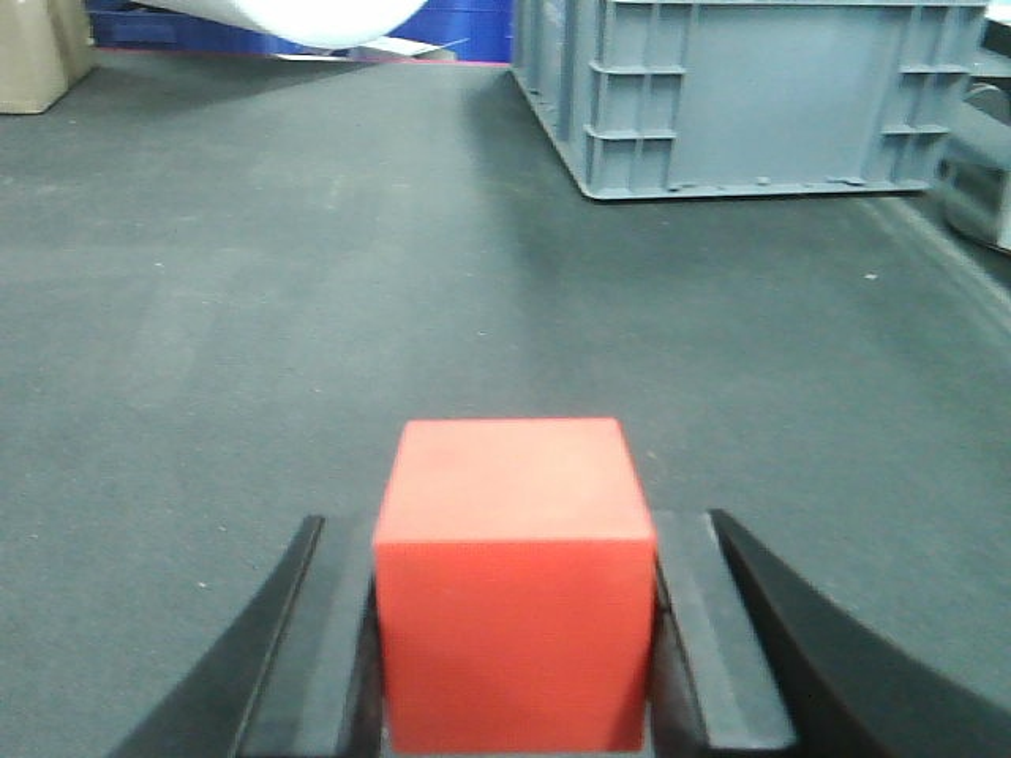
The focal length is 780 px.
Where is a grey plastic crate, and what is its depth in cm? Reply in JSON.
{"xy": [759, 95], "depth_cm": 81.6}
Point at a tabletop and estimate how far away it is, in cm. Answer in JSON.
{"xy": [239, 316], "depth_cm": 64.4}
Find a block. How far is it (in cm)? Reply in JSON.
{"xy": [515, 583], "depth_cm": 9.5}
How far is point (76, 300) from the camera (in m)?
0.656
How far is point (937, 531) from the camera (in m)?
0.459
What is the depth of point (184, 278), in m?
0.694
